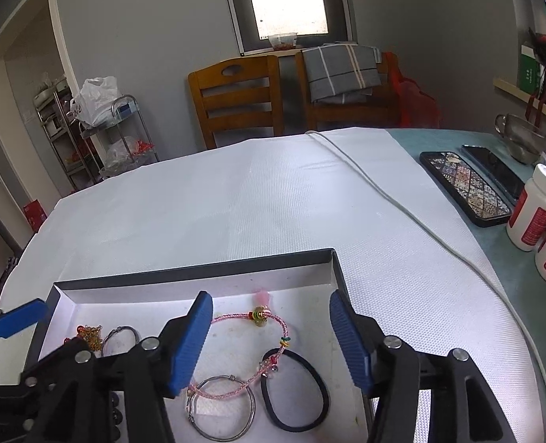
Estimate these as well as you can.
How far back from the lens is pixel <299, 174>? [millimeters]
Approx. 319 millimeters.

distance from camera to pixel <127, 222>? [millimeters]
Approx. 311 millimeters.

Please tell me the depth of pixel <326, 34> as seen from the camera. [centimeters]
Approx. 88.5 centimeters.

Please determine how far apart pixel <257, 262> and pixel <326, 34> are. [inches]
Approx. 47.4 inches.

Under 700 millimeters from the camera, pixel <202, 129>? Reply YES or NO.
NO.

